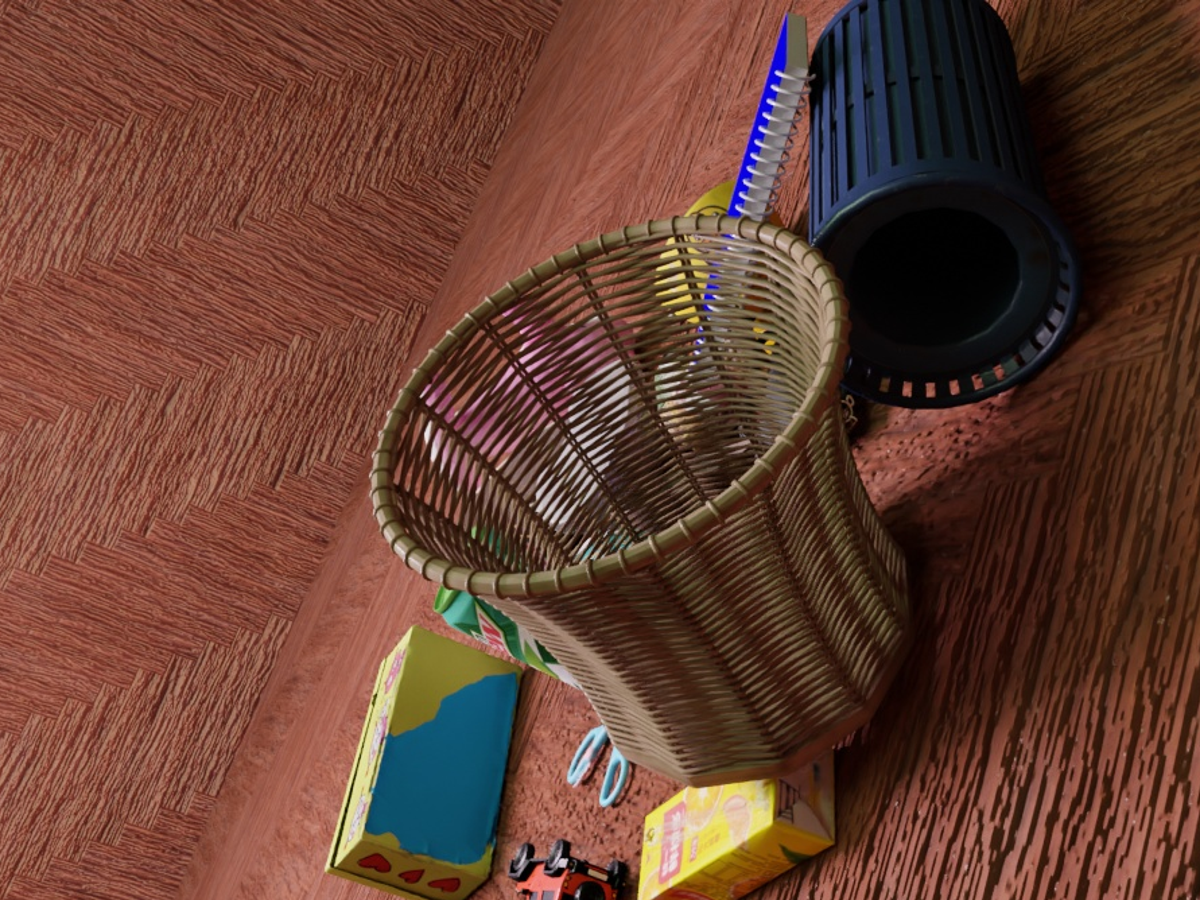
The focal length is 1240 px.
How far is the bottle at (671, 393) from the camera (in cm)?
104.2
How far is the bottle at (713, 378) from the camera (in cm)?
94.1
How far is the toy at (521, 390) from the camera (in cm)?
119.5
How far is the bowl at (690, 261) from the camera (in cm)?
98.1
